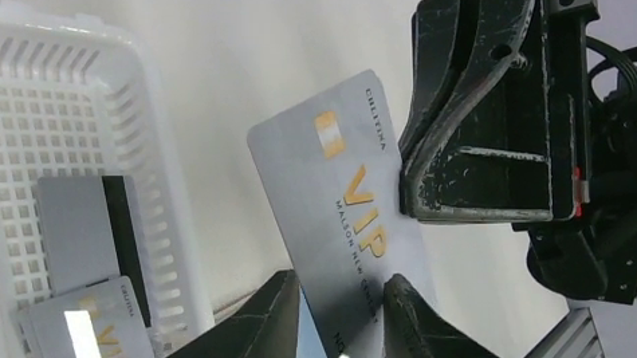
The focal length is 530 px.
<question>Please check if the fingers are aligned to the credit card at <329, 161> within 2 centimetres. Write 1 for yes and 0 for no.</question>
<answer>0</answer>
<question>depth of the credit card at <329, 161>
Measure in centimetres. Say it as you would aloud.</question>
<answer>Fourteen centimetres</answer>
